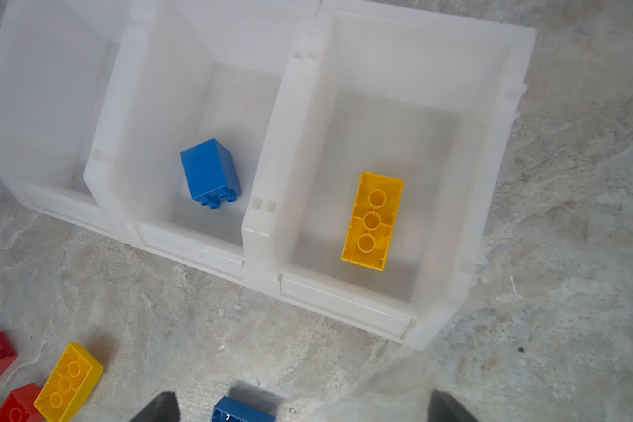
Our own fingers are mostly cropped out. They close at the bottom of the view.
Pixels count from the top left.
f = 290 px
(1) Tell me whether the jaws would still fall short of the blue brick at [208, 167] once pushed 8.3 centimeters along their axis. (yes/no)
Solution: Yes
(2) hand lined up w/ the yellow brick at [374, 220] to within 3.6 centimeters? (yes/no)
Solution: No
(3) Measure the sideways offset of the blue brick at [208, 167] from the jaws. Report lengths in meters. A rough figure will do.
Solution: 0.07 meters to the left, approximately.
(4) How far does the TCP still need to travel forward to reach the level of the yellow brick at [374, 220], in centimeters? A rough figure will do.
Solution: Estimated 14 centimeters.
